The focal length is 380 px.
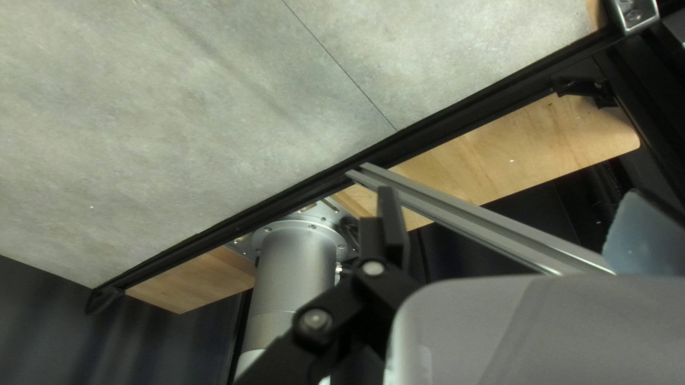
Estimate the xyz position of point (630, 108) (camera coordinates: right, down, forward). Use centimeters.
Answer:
(18.5, -5.5, 24.3)

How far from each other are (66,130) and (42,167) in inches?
3.13

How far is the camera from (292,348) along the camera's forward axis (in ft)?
0.32

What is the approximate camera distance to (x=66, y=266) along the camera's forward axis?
23.25 inches

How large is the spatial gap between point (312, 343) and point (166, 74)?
29.0cm

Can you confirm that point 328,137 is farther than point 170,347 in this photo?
No

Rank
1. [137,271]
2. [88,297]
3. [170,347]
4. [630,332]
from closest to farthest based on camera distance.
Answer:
[630,332] < [137,271] < [88,297] < [170,347]

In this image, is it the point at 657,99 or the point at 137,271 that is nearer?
the point at 657,99

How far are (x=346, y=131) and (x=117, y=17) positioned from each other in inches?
7.75

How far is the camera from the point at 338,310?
0.333ft

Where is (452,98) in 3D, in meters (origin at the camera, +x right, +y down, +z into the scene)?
(0.094, -0.080, 0.319)

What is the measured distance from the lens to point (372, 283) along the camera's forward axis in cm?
10.1

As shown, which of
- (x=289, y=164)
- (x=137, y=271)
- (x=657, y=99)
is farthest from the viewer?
(x=137, y=271)

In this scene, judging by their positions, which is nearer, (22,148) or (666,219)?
(666,219)

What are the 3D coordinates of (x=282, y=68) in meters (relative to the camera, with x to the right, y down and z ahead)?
(-0.046, -0.101, 0.305)

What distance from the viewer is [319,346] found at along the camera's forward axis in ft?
0.33

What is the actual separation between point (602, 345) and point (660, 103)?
0.23m

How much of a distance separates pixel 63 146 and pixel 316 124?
26.2cm

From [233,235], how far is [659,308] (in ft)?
1.43

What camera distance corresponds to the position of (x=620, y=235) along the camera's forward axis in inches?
5.16

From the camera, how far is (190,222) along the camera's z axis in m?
0.48

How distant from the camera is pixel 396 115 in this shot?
13.23 inches

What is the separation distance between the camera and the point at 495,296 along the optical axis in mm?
79
